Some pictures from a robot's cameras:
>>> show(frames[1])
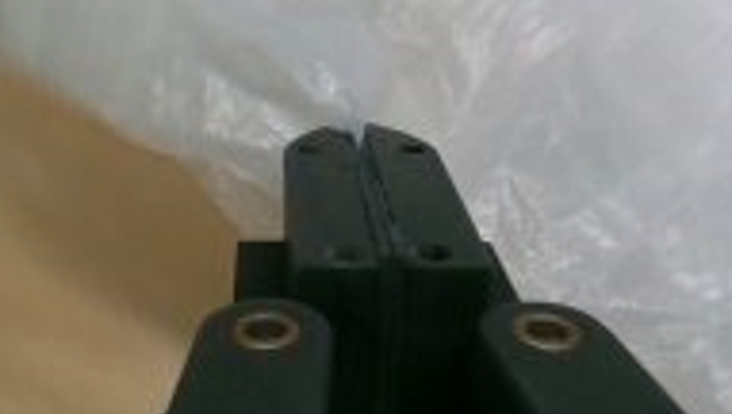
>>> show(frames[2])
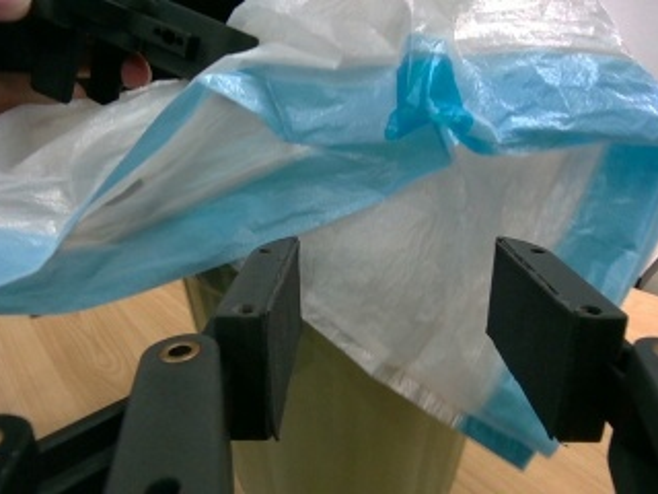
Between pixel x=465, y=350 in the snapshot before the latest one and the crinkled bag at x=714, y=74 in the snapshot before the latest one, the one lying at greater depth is the crinkled bag at x=714, y=74 in the snapshot before the latest one.
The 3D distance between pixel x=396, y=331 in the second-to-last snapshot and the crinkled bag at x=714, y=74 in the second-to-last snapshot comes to 115mm.
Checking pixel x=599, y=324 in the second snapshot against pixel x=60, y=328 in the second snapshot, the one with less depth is pixel x=599, y=324 in the second snapshot.
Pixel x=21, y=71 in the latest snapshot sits 182mm from the camera.
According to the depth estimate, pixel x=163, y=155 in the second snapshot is 138mm from the camera.
